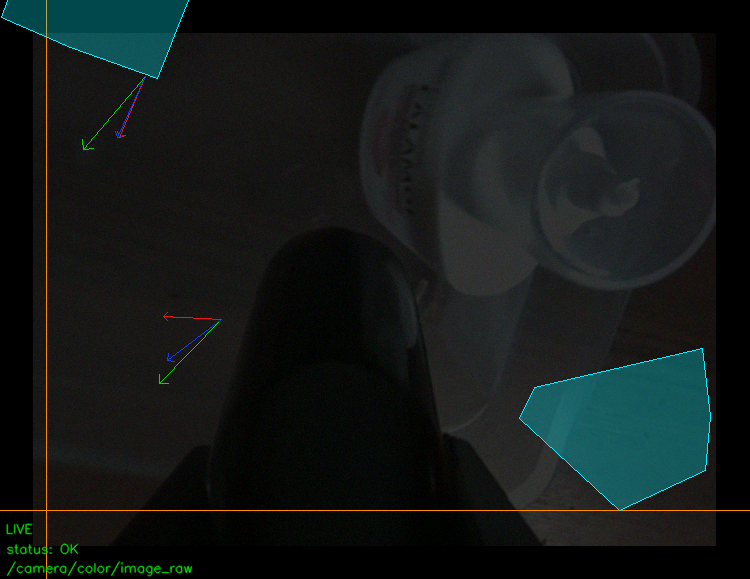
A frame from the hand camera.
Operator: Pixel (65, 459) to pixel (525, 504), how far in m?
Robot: I'd say 0.216 metres.
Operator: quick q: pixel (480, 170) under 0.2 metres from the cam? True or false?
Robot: True
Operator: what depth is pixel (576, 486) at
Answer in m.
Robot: About 0.289 metres.
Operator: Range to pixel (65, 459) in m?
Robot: Pixel (65, 459) sits about 0.248 metres away.
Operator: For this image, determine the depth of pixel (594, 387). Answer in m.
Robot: About 0.273 metres from the camera.
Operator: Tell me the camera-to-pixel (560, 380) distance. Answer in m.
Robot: Roughly 0.269 metres from the viewpoint.
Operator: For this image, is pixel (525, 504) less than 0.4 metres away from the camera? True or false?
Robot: True
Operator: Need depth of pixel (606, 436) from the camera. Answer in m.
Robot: That's 0.282 metres.
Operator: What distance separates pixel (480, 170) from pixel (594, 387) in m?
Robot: Just about 0.188 metres.
